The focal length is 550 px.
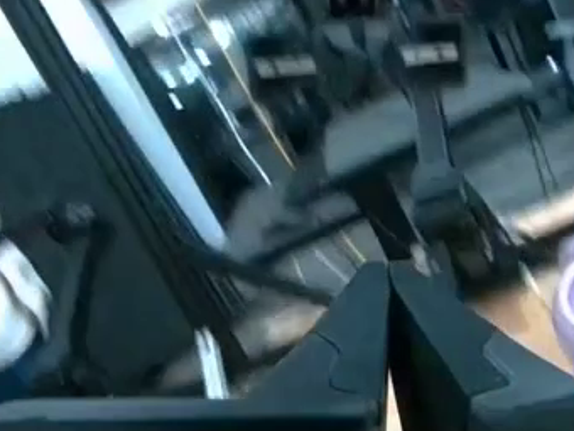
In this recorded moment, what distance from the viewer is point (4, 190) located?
2.878 meters

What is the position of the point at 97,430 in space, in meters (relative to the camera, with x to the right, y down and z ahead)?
(-0.012, 0.014, 0.036)

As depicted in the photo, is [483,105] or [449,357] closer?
[449,357]

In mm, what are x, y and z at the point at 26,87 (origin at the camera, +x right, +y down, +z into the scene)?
(-1536, -766, 3363)

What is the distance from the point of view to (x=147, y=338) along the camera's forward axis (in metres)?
3.117

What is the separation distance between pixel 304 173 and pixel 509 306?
2.863ft

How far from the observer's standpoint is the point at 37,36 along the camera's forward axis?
0.672 m

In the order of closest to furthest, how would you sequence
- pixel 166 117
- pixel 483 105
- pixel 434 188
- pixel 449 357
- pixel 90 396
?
pixel 449 357 → pixel 434 188 → pixel 90 396 → pixel 483 105 → pixel 166 117

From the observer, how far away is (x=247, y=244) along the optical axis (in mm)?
1229

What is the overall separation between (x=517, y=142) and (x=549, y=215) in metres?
3.103

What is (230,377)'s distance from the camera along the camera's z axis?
0.783m

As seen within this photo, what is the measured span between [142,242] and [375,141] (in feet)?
2.093

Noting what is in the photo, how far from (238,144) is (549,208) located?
314.0cm

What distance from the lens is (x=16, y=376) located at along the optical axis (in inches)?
53.36

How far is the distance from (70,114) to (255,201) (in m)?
0.873

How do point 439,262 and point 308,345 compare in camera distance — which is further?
point 439,262

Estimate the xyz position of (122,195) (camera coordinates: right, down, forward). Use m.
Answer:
(-0.209, -0.027, 0.726)

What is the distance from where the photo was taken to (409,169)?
1.094 meters

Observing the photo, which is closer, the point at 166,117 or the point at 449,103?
the point at 449,103

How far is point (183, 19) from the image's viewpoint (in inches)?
143.28

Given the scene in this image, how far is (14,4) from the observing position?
26.12 inches

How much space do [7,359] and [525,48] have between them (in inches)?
131.53

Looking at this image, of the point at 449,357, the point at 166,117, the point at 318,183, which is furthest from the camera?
the point at 166,117
